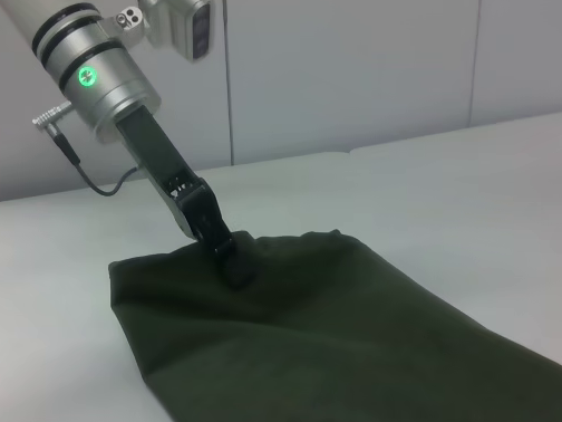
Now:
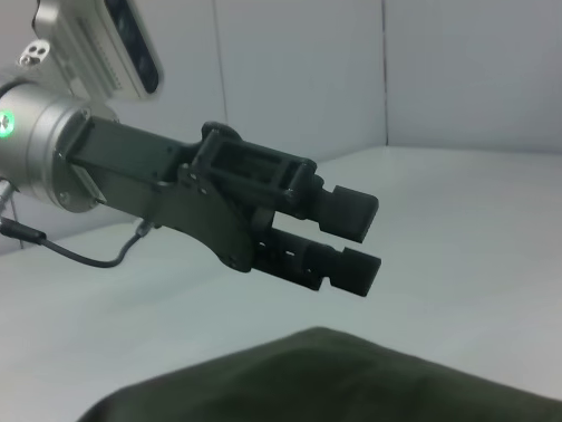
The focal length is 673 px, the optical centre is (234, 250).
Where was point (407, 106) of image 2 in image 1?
out of view
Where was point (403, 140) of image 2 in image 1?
out of view
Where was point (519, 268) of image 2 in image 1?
out of view
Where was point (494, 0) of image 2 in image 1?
out of view
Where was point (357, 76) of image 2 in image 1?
out of view
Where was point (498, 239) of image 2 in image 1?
out of view
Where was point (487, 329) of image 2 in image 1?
out of view
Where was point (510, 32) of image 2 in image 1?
out of view
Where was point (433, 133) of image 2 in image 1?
out of view
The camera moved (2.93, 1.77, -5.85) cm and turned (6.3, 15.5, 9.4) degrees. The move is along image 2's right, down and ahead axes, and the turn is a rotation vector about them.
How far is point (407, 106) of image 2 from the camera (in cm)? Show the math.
Match in image 1: out of view, so can't triangulate
Depth ≈ 132.1 cm
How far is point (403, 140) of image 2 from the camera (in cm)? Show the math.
Match in image 1: out of view, so can't triangulate
Depth ≈ 135.3 cm
